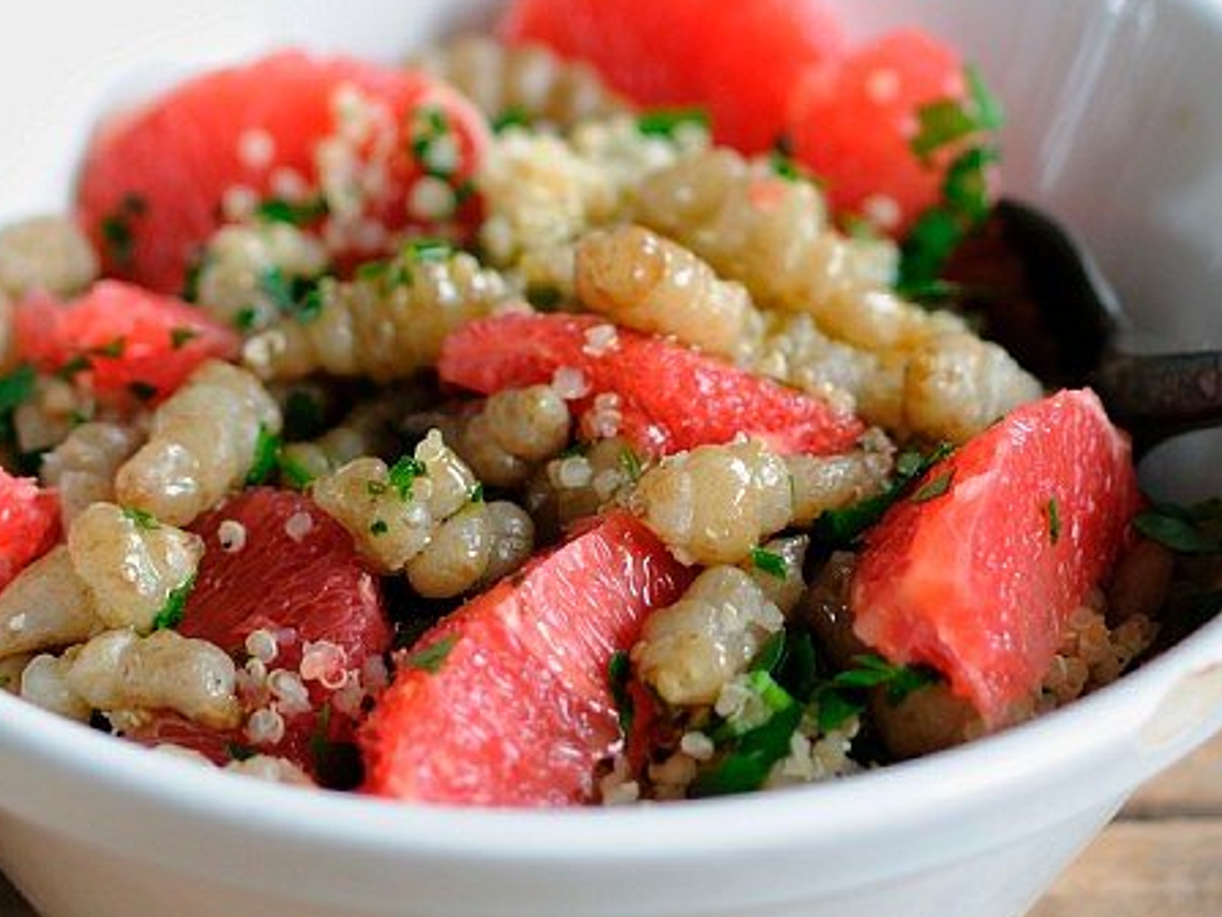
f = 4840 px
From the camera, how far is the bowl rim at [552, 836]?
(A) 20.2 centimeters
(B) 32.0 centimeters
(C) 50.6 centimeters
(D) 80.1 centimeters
C
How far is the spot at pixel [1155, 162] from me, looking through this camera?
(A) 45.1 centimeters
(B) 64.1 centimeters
B
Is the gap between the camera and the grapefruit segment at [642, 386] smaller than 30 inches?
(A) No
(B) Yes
B
